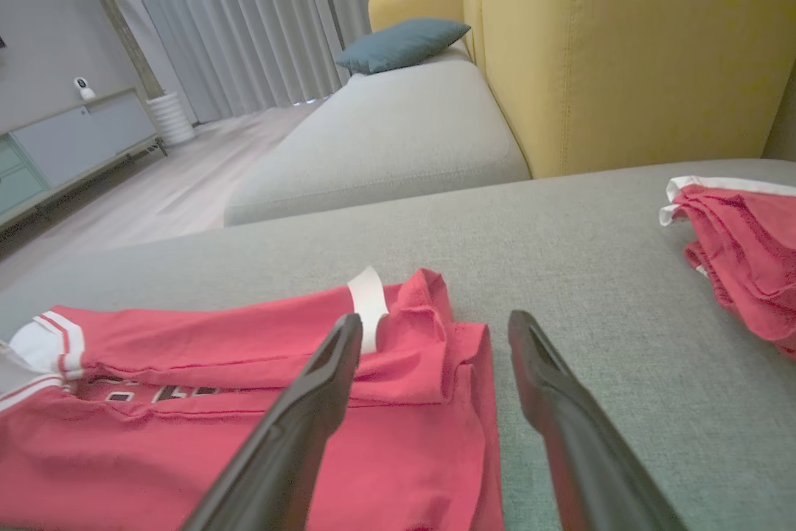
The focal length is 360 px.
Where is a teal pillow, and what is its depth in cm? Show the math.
Location: (411, 41)
Endpoints: (345, 67), (462, 23)
Span in the image = sqrt((462 - 345)**2 + (67 - 23)**2) = 125 px
True span ~ 53.3 cm
Depth = focal length * true span / span in the image = 360 * 53.3 / 125 = 153.5 cm
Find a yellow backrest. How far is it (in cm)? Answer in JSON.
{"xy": [637, 82], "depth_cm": 43.8}
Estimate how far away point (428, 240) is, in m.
0.328
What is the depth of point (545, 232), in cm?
30.7
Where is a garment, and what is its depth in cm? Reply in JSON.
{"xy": [96, 450], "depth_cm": 19.4}
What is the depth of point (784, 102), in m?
0.455
